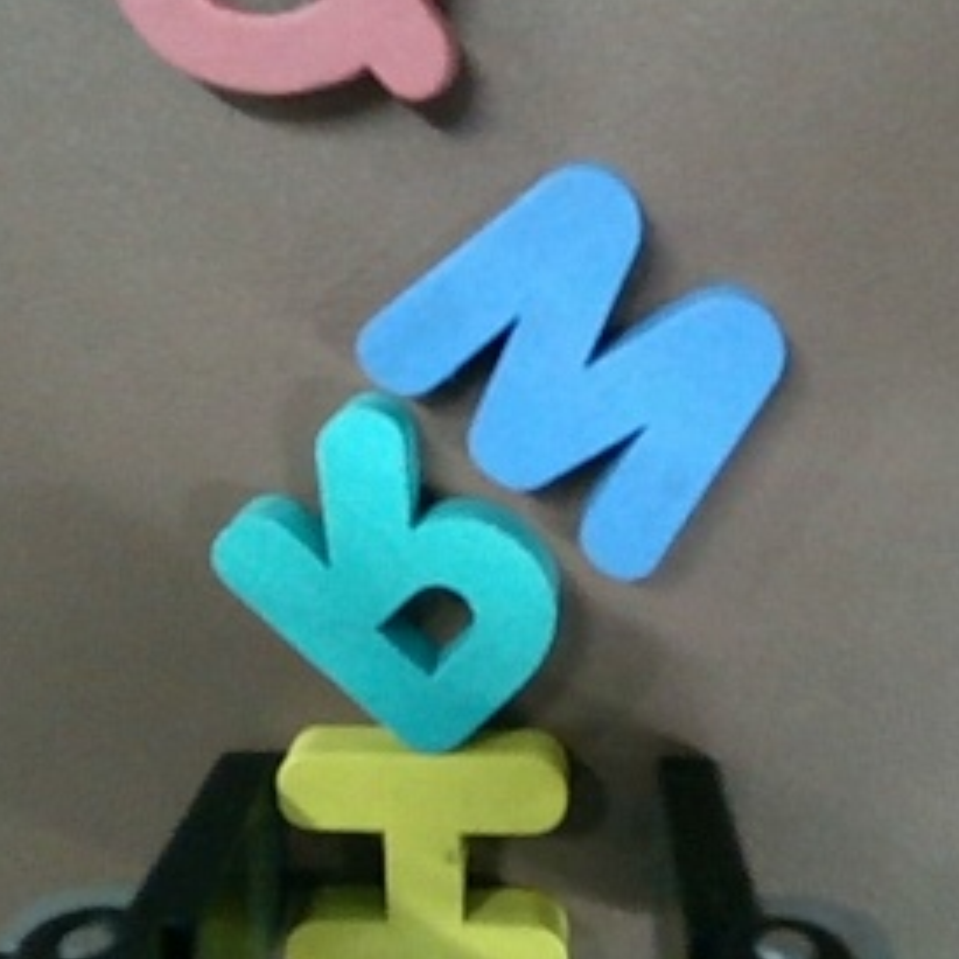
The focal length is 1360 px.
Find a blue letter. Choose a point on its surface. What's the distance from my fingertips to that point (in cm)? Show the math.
Where the fingertips would meet: at (464, 874), depth: about 16.4 cm
Blue letter: at (684, 383), depth: about 13.6 cm
Forward = object depth - fingertip depth = 13.6 - 16.4 = -2.8 cm
Right of the fingertips: about 2.4 cm
Down from the fingertips: about -6.0 cm
Distance = sqrt(forward^2 + right^2 + down^2) = sqrt((-2.8)^2 + 2.4^2 + (-6.0)^2) = 7.0 cm
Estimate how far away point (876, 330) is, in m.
0.14
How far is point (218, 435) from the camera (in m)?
0.15
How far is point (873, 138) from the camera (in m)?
0.14
